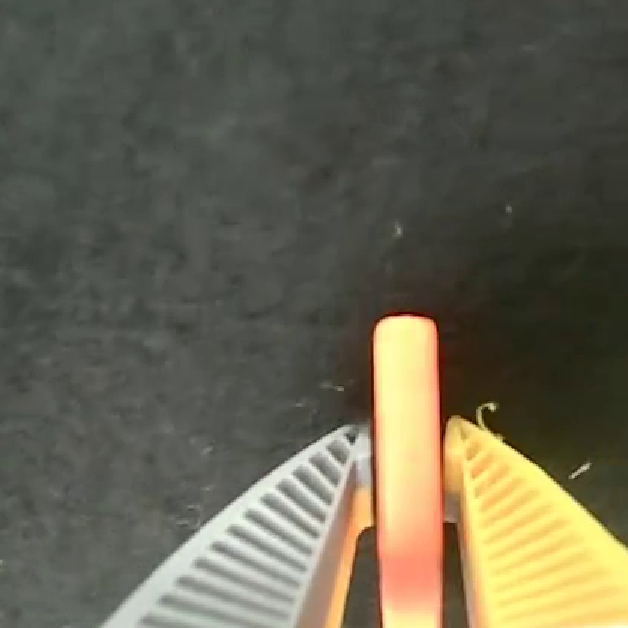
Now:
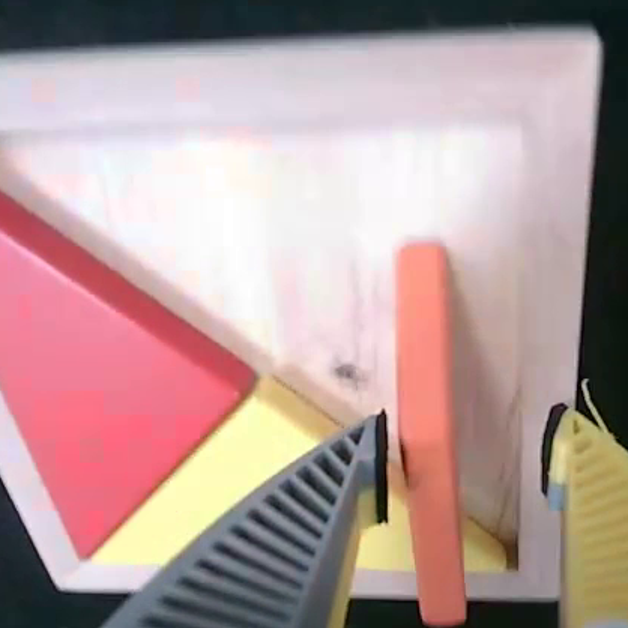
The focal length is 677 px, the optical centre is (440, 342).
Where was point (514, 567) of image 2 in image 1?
out of view
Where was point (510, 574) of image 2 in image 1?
out of view
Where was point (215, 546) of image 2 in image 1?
on the gripper
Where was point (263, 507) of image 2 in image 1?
on the gripper
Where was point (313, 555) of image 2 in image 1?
on the gripper
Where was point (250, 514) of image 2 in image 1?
on the gripper
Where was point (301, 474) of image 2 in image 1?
on the gripper
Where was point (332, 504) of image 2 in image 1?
on the gripper
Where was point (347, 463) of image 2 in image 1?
on the gripper
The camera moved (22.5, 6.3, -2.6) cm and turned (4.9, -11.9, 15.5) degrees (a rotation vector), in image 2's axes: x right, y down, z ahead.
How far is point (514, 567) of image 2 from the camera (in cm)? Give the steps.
Same point in image 1: out of view, so can't triangulate
Depth by eye: about 17.0 cm
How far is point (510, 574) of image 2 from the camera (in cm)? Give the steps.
Same point in image 1: out of view, so can't triangulate
Depth by eye: about 17.1 cm
